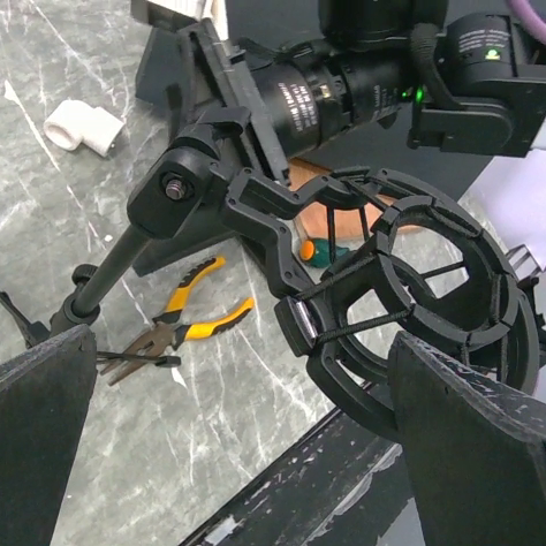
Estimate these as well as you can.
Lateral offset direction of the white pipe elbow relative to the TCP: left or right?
left

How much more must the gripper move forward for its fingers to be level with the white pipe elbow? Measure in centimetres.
roughly 31.3 cm

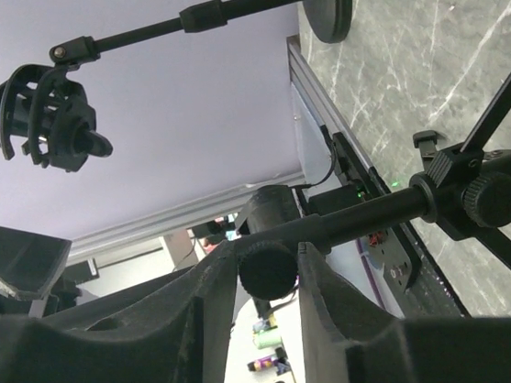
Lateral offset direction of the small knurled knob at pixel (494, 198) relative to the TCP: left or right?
right

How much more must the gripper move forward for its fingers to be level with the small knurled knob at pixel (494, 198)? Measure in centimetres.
roughly 2.0 cm

